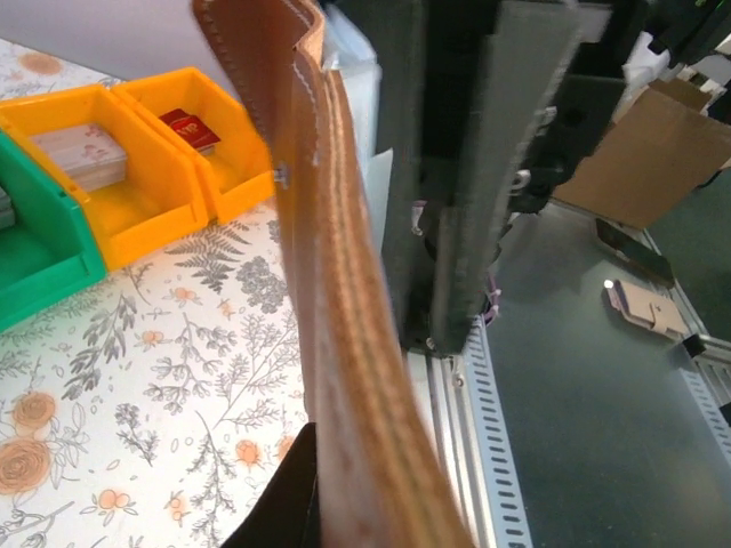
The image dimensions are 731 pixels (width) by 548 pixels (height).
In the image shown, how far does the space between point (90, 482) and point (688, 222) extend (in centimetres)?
382.6

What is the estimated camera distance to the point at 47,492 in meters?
0.33

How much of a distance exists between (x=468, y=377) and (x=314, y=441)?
1.635 ft

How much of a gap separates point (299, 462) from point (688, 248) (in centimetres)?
357.8

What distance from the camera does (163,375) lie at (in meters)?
0.41

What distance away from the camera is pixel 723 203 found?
12.711ft

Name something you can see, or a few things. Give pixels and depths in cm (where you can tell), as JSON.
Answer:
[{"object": "green bin", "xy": [2, 268], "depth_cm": 40.8}, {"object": "orange bin", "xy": [139, 210]}]

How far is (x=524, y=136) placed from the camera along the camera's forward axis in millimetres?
107

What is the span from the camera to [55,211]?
0.40m

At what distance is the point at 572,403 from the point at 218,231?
0.46m

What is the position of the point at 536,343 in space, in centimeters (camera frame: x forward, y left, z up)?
(64.1, -21.7, -8.8)

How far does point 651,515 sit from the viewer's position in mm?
537

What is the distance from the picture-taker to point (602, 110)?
145mm

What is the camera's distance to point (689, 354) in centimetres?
76.9

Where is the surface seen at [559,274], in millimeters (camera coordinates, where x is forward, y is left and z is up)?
(764, -292, -1)

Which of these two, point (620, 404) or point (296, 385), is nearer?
point (296, 385)

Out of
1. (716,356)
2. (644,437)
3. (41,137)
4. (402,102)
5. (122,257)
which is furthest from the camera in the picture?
(716,356)

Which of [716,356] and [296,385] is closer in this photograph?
[296,385]
